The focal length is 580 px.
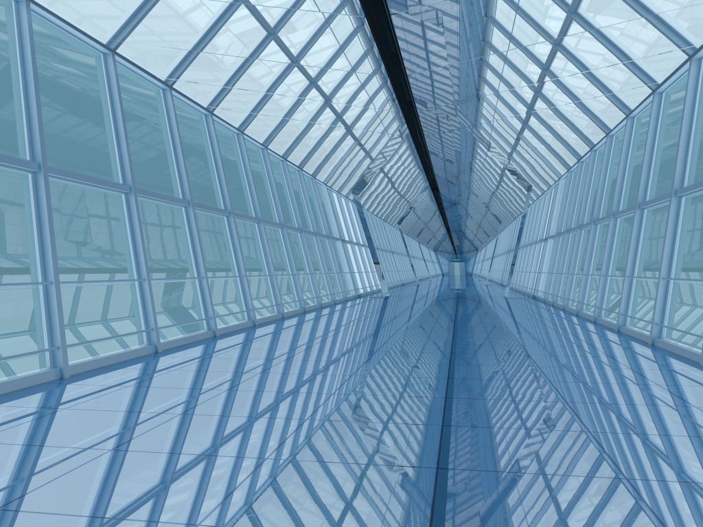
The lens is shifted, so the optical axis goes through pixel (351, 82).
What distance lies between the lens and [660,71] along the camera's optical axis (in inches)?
405

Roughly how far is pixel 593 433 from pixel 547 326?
320 inches

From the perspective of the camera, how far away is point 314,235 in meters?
19.9

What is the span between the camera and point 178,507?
2757 mm

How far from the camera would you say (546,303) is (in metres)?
18.9

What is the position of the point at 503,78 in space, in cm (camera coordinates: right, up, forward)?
(231, 6, 882)

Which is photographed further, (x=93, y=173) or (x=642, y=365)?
(x=93, y=173)

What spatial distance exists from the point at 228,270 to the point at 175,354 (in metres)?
22.8

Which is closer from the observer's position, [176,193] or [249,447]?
[249,447]

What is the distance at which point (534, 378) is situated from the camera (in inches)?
236

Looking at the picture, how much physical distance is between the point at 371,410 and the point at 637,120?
2851cm

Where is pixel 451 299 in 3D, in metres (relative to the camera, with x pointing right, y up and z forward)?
(3.70, -8.04, 21.52)

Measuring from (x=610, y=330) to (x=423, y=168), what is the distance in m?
6.03

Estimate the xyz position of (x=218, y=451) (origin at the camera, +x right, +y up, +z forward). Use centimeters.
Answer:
(-82, -229, 361)

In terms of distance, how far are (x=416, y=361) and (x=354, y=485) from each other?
4.36 meters

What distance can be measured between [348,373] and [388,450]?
9.22 feet

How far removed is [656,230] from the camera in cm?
2351

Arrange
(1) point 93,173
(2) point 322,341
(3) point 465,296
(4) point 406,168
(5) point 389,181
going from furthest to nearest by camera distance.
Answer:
(1) point 93,173
(3) point 465,296
(5) point 389,181
(4) point 406,168
(2) point 322,341

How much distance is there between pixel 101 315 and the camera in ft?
114

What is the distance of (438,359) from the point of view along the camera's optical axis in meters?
7.22

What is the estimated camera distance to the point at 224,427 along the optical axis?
416cm

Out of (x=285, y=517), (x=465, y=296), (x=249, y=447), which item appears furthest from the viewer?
(x=465, y=296)

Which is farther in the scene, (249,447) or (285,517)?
(249,447)
